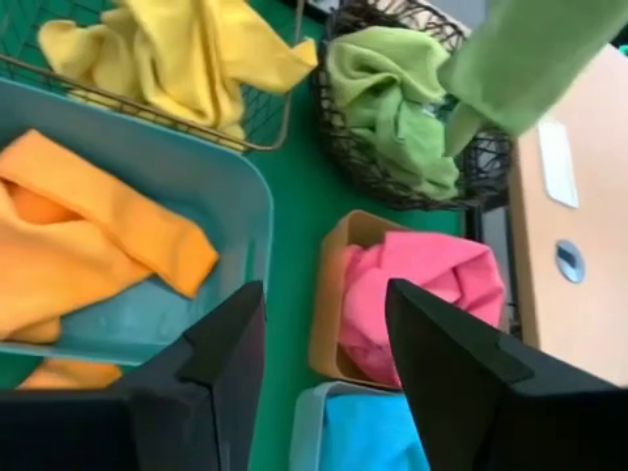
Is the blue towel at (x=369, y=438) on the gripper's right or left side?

right

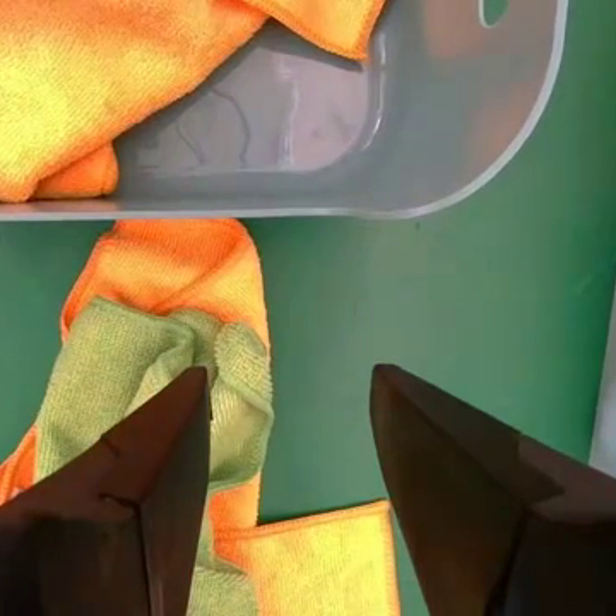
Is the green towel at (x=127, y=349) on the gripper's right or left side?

left

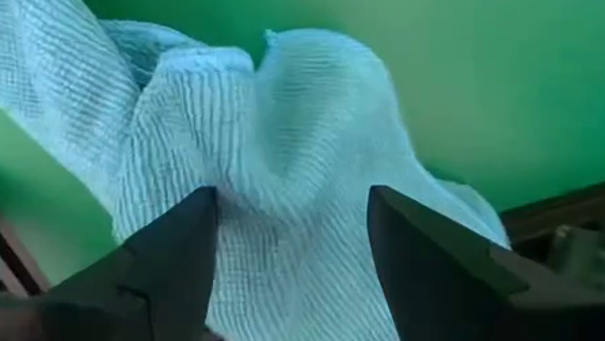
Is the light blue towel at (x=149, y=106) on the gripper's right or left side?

left

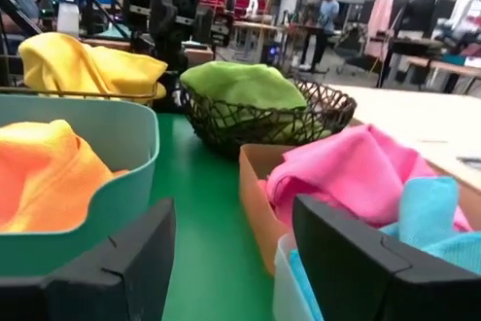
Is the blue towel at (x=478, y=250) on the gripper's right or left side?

right

